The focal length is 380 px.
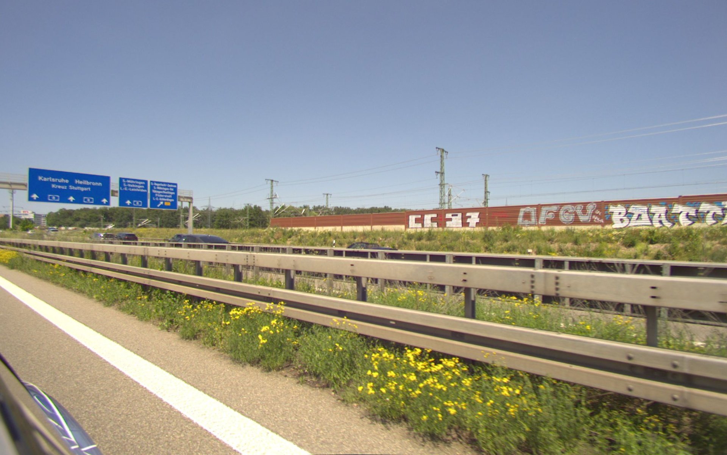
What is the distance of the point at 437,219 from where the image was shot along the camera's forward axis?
42.0 meters

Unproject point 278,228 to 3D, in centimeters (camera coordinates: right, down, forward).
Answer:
(-1216, 38, 5822)

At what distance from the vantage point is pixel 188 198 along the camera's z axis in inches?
2472

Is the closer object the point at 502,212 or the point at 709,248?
the point at 709,248

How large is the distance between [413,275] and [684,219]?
84.3 ft

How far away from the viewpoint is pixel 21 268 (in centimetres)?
1472

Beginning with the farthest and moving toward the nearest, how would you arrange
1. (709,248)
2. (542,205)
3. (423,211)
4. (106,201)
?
(106,201) → (423,211) → (542,205) → (709,248)

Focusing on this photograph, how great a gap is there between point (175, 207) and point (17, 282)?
52.3 m

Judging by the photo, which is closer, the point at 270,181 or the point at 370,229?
the point at 370,229

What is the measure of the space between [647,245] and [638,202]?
211 inches

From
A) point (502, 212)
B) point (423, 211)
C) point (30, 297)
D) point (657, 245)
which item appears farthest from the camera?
point (423, 211)

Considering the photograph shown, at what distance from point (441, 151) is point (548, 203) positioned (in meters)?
20.2

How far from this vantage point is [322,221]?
5329 cm

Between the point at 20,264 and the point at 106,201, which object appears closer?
the point at 20,264

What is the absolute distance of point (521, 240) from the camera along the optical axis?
33760 millimetres

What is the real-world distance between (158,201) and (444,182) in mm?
43387

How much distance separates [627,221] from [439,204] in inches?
959

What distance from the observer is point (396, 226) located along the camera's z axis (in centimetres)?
4549

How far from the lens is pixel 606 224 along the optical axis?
31.5 meters

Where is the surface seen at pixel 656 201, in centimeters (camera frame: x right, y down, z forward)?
(2323, -186, 2935)

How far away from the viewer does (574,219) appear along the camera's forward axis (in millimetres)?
33107

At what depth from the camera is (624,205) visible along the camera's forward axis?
1211 inches

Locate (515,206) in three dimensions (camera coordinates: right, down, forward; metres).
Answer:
(15.12, -1.88, 36.28)
